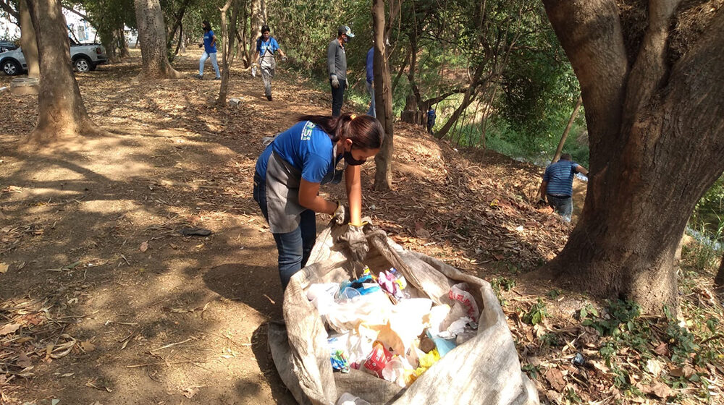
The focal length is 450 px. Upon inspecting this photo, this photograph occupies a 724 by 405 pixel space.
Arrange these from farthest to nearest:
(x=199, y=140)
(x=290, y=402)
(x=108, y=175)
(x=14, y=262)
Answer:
(x=199, y=140)
(x=108, y=175)
(x=14, y=262)
(x=290, y=402)

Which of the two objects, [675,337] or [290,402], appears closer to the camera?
[290,402]

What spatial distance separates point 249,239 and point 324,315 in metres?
1.79

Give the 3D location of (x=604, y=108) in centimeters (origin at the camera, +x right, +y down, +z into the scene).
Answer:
(168, -66, 313)

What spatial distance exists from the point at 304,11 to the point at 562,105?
10952 mm

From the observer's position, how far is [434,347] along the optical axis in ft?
8.55

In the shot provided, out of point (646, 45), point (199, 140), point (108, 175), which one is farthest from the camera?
point (199, 140)

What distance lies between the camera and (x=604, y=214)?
3.12 meters

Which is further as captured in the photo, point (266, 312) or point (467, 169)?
point (467, 169)

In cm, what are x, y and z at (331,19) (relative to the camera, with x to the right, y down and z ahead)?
(-115, -685, 1689)

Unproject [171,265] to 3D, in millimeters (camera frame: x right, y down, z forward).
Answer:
(-1557, 511, 3682)

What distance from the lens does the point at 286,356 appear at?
102 inches

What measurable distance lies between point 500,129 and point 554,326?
10.6 metres

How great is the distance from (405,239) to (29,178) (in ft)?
14.5

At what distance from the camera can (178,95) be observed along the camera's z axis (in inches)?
392

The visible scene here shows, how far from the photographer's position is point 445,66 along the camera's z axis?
11.7 m

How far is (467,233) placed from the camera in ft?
15.0

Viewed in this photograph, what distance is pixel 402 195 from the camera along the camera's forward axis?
214 inches

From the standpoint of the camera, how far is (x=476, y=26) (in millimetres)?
9641

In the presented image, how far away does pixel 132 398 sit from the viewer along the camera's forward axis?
2.37 metres

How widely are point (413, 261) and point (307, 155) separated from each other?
1.02 metres

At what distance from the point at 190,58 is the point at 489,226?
23341mm

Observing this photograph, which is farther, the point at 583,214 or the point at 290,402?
the point at 583,214
